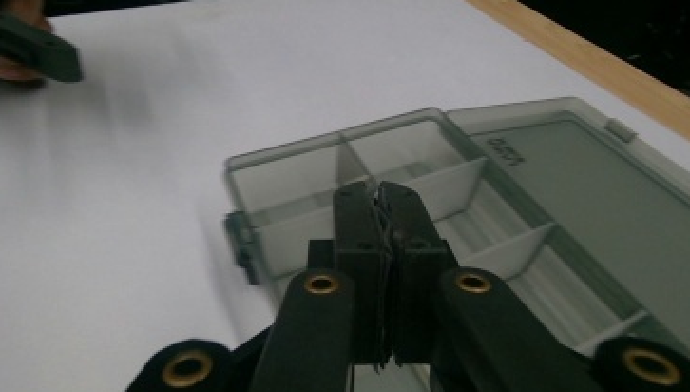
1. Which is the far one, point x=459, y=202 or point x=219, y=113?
point x=219, y=113
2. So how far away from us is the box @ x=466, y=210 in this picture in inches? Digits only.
9.7
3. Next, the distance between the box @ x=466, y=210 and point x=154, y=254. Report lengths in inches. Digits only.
6.9
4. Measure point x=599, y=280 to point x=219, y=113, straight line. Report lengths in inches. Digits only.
10.1
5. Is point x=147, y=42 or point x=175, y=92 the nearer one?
point x=175, y=92
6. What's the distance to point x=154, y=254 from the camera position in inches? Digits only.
8.6
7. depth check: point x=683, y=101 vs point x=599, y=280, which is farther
point x=683, y=101
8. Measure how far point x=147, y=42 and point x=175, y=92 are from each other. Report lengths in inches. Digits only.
3.4
